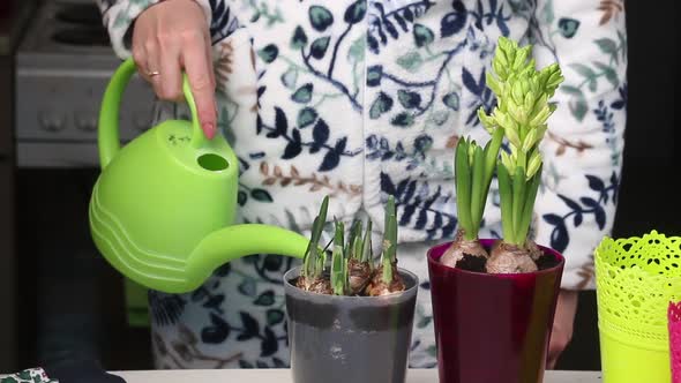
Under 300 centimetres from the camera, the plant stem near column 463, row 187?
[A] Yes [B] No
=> A
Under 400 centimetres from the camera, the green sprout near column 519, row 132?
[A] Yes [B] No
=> A
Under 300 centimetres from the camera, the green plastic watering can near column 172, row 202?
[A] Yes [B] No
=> A
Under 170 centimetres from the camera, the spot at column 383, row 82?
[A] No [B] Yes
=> A
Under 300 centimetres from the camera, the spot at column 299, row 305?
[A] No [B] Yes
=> B
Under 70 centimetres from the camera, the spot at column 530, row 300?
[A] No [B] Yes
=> A
